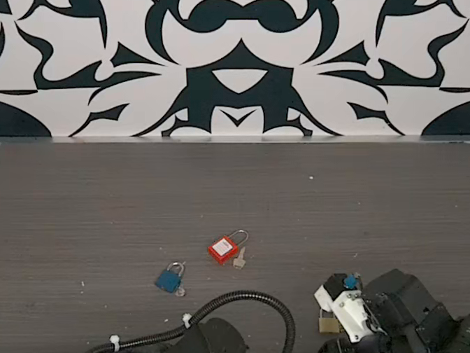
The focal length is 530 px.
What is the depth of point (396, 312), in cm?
59.1
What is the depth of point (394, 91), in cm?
120.3
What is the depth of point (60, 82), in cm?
115.1
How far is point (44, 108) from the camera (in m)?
1.218
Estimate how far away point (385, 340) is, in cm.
63.8
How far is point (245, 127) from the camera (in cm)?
127.0
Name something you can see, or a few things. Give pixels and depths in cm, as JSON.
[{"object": "blue padlock", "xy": [169, 279], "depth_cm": 99.8}]
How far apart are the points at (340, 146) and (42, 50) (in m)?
0.710
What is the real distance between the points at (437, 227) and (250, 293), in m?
0.699
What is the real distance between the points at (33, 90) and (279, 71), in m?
0.542
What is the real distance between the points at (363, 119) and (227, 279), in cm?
52.4
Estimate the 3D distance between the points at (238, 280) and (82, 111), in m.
0.537
